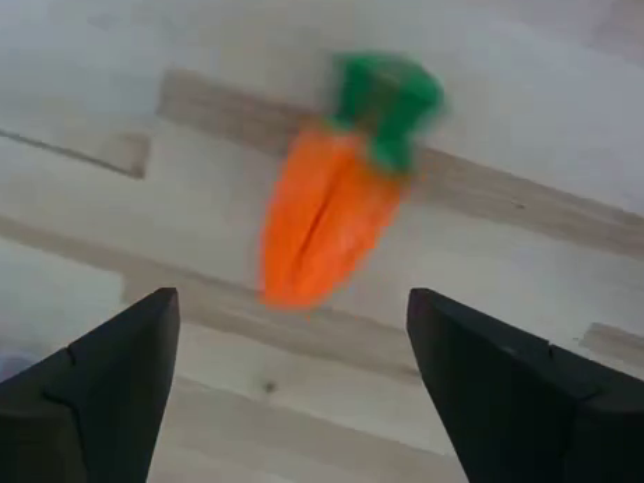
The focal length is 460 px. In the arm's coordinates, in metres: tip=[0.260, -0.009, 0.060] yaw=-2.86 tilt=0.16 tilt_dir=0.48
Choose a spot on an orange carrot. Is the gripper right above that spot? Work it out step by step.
Orange carrot: pixel (328, 225)
Spot straight below the gripper: (318, 232)
Error right in the image ~ 0.003 m
Error up in the image ~ 0.003 m
Image right, in the arm's axes = (cos(yaw), sin(yaw)) = (cos(-2.86), sin(-2.86)) = (-0.961, -0.278)
Image up, in the arm's axes = (-sin(yaw), cos(yaw)) = (0.278, -0.961)
Move = error right * image right + error up * image up = 0.003 * (-0.961, -0.278) + 0.003 * (0.278, -0.961) = (-0.002, -0.004) m
New position = tip + move = (0.260, -0.009) + (-0.002, -0.004) = (0.258, -0.013) m
Length of the move = sqrt((-0.002)**2 + (-0.004)**2) = 0.004 m
Lined up (within 0.02 m)? 0.004 < 0.02, so yes
